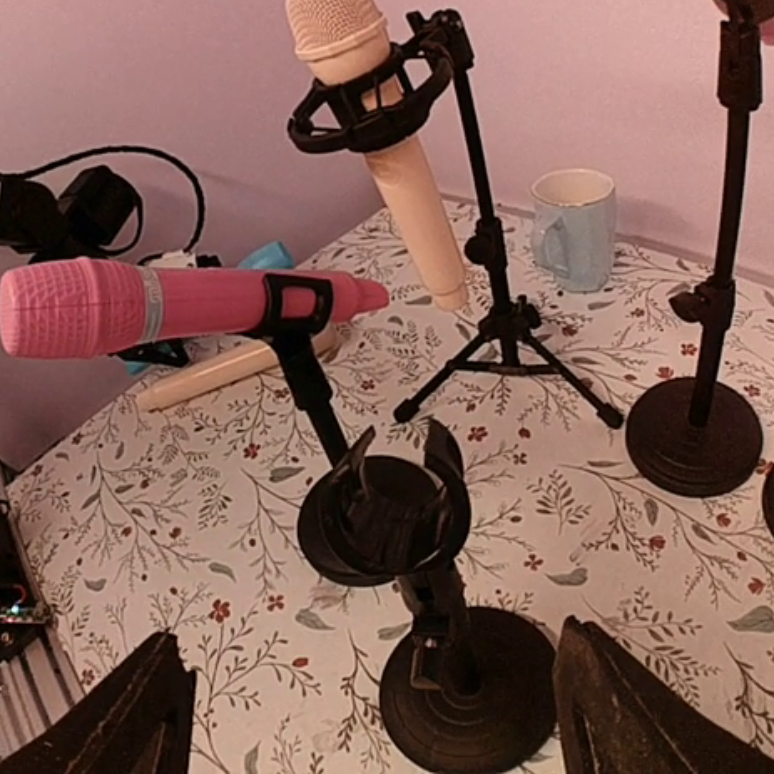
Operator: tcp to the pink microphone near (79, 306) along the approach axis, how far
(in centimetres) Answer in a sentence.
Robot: Along the tool axis, the pink microphone near (79, 306) sits beyond the tool tip by 13.9 centimetres.
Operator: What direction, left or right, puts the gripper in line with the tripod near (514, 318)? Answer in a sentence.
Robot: The side of the gripper that the tripod near (514, 318) is on is the right.
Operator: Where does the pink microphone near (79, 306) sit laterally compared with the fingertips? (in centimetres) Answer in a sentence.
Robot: To line the gripper up with the pink microphone near (79, 306), it needs to move 11.6 centimetres to the left.
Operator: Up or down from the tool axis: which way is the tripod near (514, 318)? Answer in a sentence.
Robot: In the end effector's frame, the vertical direction toward the tripod near (514, 318) is down.
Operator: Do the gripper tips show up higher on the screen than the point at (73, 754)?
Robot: Yes.
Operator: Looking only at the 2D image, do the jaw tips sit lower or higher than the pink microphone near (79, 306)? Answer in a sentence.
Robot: The jaw tips are lower in the 2D image.
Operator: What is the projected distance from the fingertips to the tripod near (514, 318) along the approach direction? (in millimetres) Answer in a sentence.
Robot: The approach-axis offset between the TCP and the tripod near (514, 318) is 356 millimetres.
